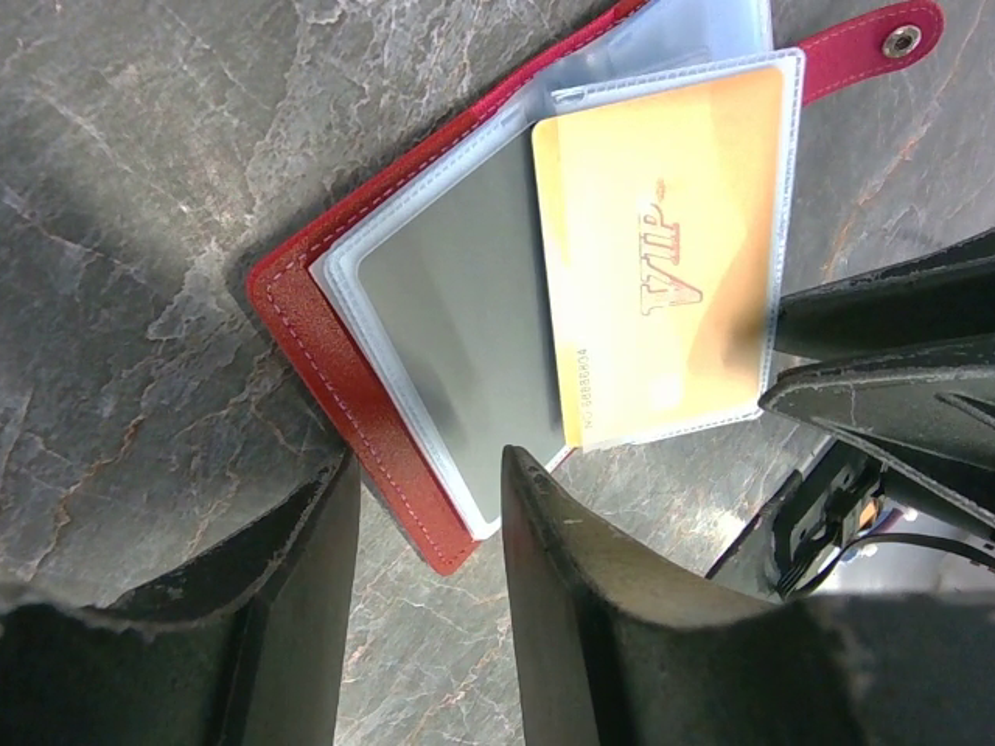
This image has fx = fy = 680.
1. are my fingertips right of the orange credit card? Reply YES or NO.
NO.
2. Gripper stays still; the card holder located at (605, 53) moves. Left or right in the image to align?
left
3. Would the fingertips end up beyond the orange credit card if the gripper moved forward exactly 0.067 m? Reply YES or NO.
YES.
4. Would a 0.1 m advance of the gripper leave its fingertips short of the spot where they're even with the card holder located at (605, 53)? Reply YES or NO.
NO.
